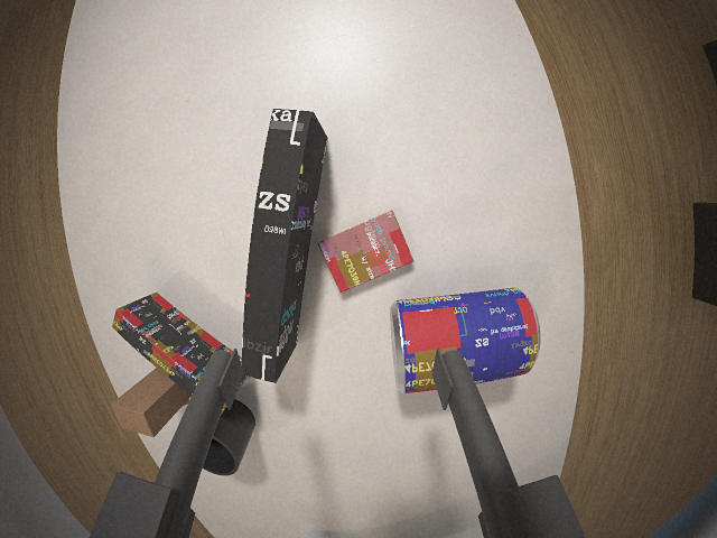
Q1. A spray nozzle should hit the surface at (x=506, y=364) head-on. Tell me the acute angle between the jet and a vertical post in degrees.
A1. 15°

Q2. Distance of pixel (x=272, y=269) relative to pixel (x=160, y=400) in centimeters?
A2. 16 cm

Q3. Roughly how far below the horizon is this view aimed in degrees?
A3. 80°

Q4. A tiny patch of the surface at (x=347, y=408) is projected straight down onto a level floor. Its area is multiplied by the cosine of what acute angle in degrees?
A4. 0°

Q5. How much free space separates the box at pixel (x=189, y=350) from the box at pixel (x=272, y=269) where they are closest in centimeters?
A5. 4 cm

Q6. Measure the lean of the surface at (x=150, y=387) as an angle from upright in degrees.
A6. 0°

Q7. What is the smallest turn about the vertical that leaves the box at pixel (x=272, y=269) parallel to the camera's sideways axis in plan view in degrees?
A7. 80°

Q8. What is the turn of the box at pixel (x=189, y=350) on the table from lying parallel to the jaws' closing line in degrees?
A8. 33°

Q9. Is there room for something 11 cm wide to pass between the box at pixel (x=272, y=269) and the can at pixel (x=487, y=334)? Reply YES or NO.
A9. NO

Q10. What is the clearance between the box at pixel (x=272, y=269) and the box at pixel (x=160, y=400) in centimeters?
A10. 8 cm

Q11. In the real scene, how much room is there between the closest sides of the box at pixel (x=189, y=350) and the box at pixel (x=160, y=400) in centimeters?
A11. 1 cm

